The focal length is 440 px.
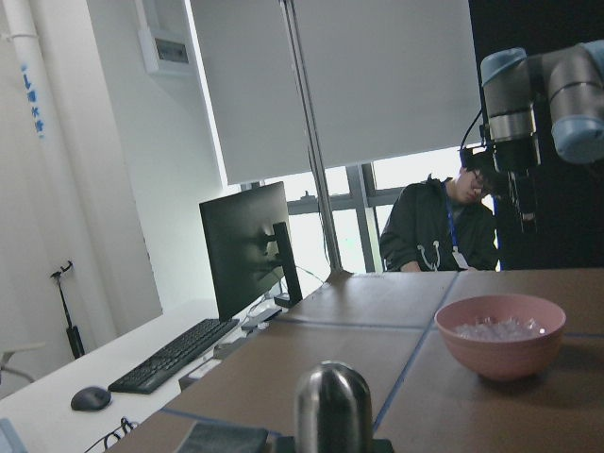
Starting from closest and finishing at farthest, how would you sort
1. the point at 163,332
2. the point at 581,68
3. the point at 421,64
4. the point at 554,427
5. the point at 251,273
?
the point at 554,427 → the point at 581,68 → the point at 251,273 → the point at 163,332 → the point at 421,64

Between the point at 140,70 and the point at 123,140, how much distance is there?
0.488 metres

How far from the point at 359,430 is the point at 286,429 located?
647mm

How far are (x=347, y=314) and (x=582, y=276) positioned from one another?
0.625 m

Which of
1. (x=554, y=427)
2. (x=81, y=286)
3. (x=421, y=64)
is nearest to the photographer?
(x=554, y=427)

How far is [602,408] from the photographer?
653 millimetres

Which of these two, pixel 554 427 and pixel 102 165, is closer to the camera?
pixel 554 427

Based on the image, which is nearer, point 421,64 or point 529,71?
point 529,71

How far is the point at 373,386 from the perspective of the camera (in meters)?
0.802

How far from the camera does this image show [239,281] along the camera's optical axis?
4.172 ft

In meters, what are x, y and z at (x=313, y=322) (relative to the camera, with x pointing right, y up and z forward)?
(0.030, -0.247, 1.163)

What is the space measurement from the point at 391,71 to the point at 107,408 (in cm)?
204.9

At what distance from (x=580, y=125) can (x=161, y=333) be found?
140.2 centimetres

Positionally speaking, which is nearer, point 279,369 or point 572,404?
point 572,404

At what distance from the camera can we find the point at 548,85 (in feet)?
2.323

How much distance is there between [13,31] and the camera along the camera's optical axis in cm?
232.1

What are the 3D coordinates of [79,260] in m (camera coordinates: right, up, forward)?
(-1.234, -0.171, 2.432)

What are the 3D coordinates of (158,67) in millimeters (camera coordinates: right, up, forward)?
(-870, 975, 2647)

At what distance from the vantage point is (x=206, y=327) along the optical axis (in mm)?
1477

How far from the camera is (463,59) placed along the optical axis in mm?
2179

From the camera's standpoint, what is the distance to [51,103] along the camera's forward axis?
241.6 centimetres

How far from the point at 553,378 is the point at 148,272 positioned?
6.684ft

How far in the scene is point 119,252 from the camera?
2.411m
